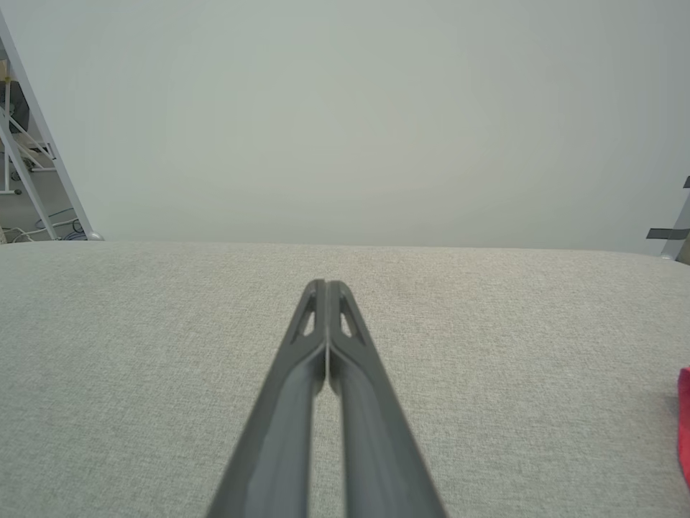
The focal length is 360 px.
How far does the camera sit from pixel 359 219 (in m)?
0.69

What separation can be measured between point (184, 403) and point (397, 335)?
0.576ft

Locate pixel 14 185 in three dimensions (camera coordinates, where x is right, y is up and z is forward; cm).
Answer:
(-189.3, 42.4, 181.9)

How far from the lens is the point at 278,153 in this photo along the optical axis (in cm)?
63.7

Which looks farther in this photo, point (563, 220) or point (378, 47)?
point (563, 220)

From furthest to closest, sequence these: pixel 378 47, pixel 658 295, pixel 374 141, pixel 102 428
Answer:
pixel 374 141, pixel 378 47, pixel 658 295, pixel 102 428

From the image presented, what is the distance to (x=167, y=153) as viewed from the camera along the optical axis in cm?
66.1

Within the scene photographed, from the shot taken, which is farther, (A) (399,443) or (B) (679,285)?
(B) (679,285)

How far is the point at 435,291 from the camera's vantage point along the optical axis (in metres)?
0.36

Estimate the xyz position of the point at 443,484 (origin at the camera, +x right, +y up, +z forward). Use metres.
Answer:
(0.056, -0.129, 0.206)

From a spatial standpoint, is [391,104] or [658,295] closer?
[658,295]

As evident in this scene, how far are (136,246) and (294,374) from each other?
1.640ft

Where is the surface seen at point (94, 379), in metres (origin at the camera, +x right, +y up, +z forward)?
(-0.200, -0.097, 0.264)

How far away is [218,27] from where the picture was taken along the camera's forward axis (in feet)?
1.76

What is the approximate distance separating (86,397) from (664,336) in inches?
18.58

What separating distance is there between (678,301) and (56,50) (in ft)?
3.17

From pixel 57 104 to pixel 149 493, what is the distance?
767 mm

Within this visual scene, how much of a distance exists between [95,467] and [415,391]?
0.22 m

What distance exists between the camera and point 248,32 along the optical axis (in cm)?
53.5

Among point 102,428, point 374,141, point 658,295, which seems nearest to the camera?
point 102,428

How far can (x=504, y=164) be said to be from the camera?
0.61 meters

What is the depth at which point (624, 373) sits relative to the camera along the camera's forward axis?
0.27m

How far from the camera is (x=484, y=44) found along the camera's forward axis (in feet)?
1.70
